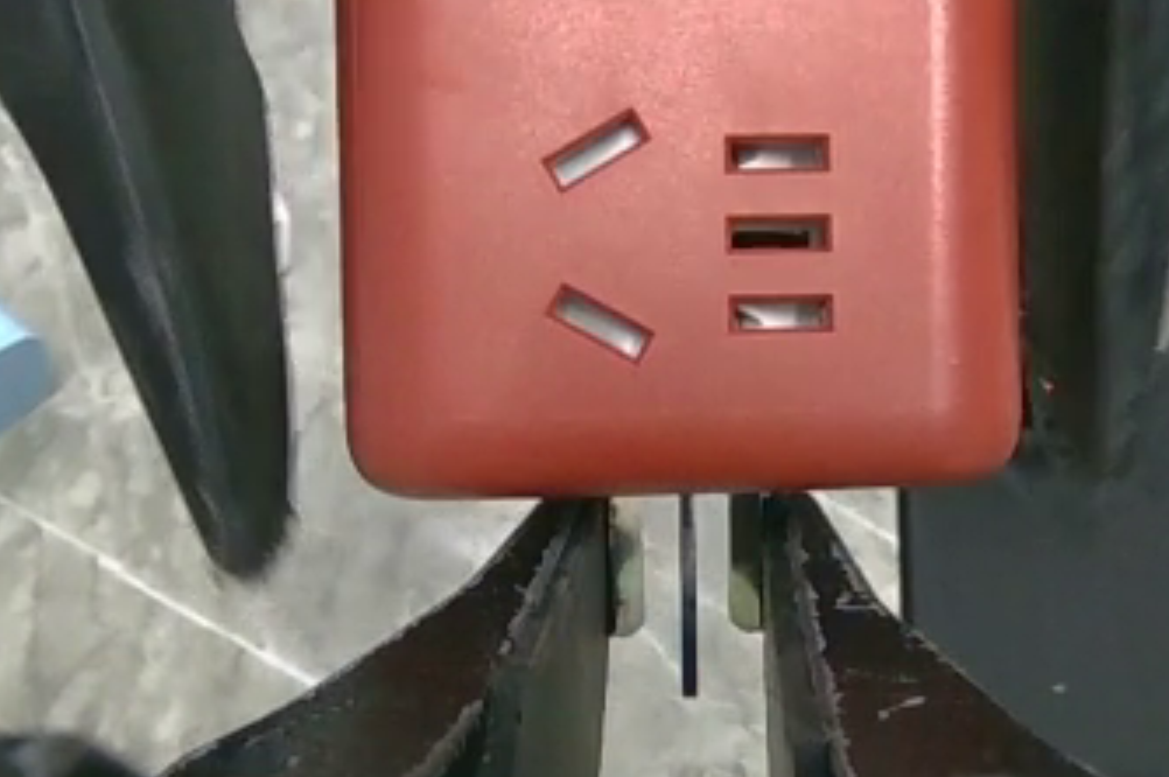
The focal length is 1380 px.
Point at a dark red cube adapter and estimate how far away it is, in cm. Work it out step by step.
Pixel: (677, 47)
Edge pixels: (344, 148), (1012, 135)
Span in the image = √((1012 - 344)² + (148 - 135)²) = 668 px
True span ≈ 5.4 cm
Depth = focal length · true span / span in the image = 1380 · 5.4 / 668 = 11.2 cm
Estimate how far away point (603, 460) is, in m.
0.109
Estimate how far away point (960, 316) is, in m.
0.110
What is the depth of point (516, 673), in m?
0.092
